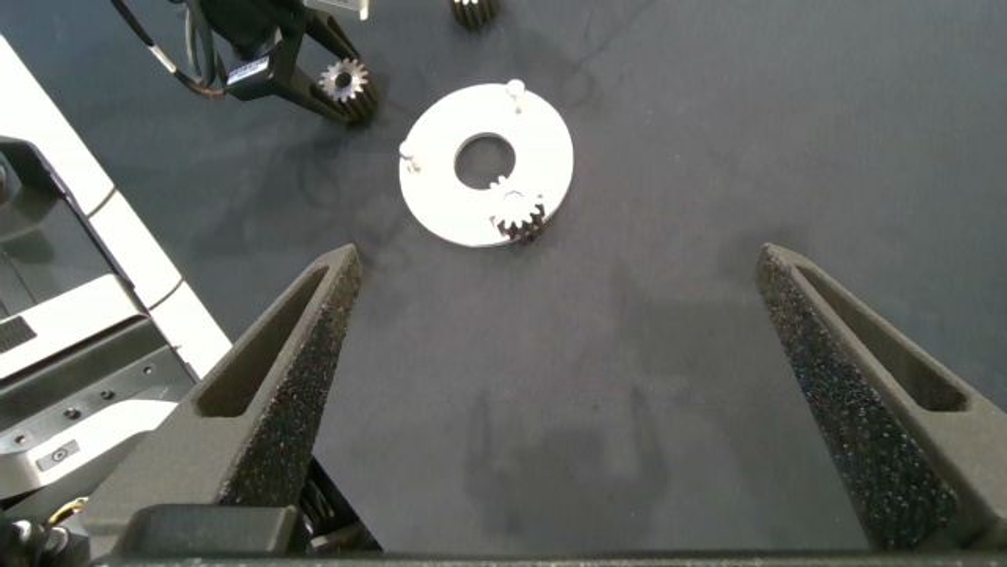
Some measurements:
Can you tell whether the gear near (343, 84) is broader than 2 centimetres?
Yep
